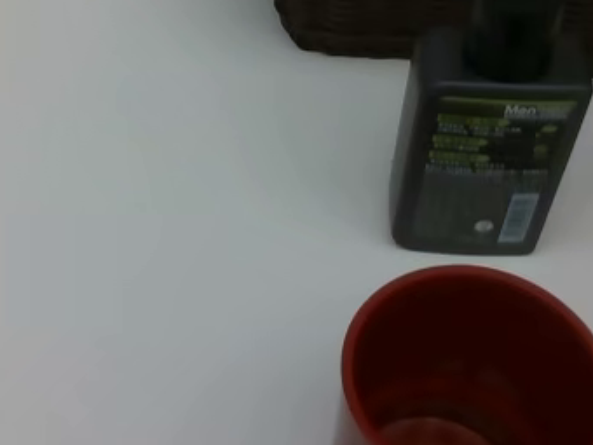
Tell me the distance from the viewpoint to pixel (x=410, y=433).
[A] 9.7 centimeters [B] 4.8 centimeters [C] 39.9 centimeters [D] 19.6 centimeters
[C]

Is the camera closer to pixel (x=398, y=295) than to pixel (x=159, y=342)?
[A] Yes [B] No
[A]

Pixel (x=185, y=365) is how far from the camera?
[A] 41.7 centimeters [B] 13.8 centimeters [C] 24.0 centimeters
[A]

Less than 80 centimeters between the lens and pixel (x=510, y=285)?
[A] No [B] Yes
[B]

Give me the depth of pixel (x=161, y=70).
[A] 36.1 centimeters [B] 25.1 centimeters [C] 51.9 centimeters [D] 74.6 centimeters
[C]

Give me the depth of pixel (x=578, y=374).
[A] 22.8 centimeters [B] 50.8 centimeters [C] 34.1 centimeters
[C]

